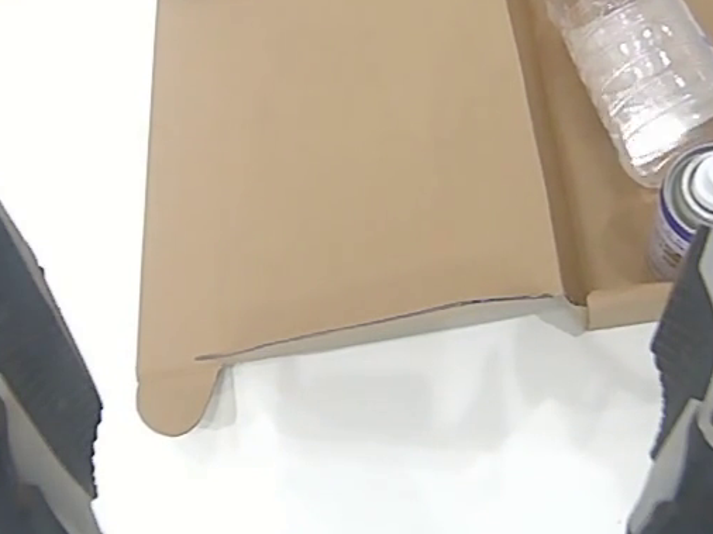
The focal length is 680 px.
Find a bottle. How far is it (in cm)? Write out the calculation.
Location: (655, 78)
Opposite edges: (572, 58), (685, 4)
Apparent size = √((685 − 572)² + (58 − 4)²) = 125 px
Physical size ≈ 6.2 cm
Depth = focal length × physical size ÷ apparent size = 680 × 6.2 ÷ 125 = 33.7 cm
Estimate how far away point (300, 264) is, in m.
0.388
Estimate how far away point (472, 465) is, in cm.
35.2
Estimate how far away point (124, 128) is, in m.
0.502
